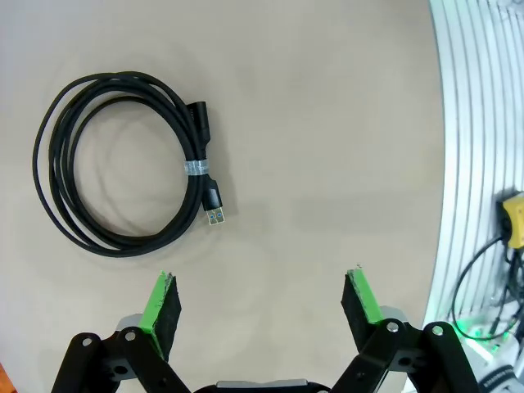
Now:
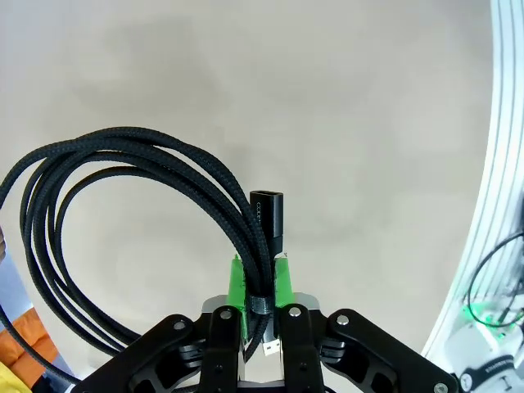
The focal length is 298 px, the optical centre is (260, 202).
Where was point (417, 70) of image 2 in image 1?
[354, 58]
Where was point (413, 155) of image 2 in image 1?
[361, 146]
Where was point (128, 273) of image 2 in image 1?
[74, 300]
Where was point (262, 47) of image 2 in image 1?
[195, 50]
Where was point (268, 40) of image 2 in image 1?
[202, 43]
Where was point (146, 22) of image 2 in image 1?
[91, 36]
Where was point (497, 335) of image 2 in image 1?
[490, 347]
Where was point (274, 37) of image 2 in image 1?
[207, 40]
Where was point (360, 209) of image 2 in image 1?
[310, 211]
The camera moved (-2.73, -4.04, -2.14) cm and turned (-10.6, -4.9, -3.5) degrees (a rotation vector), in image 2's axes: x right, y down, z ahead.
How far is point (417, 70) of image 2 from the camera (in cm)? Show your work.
Same point in image 1: (354, 58)
Lens distortion: too large to triangulate
Estimated depth ≈ 20.7 cm
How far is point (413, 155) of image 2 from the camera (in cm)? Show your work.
Same point in image 1: (361, 146)
Lens distortion: too large to triangulate
Estimated depth ≈ 23.5 cm
